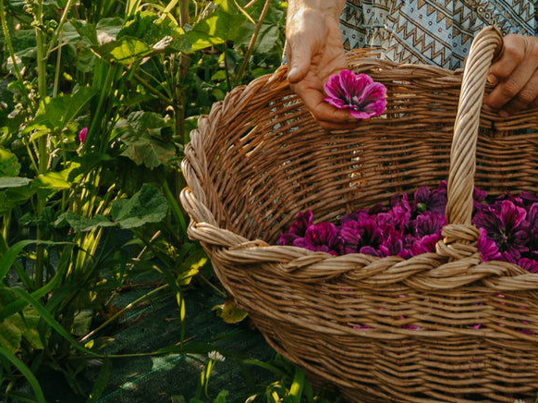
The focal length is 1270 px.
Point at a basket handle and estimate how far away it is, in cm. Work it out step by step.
Pixel: (467, 142)
Edges: (450, 257), (485, 27)
Size in pixels = √((485 − 450)² + (257 − 27)²) = 233 px
Physical size ≈ 23.5 cm
Distance from the camera = focal length × physical size / size in pixels = 1270 × 23.5 / 233 = 128.1 cm
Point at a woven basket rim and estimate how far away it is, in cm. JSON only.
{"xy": [505, 270], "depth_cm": 119.4}
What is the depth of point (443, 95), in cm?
163.7
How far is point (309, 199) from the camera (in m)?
1.68
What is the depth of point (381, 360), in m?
1.31
